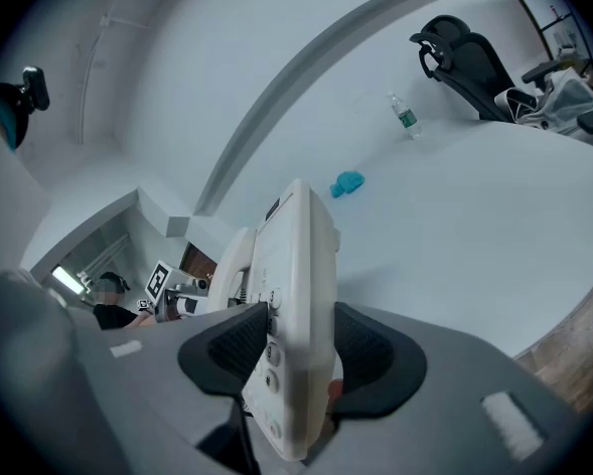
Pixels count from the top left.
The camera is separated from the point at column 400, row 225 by 31.9 centimetres.
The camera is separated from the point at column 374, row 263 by 31.7 centimetres.
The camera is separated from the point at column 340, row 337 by 8.5 centimetres.
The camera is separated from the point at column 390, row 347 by 4.5 centimetres.
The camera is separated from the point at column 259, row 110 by 83.4 centimetres.
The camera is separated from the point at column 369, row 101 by 68.7 centimetres.
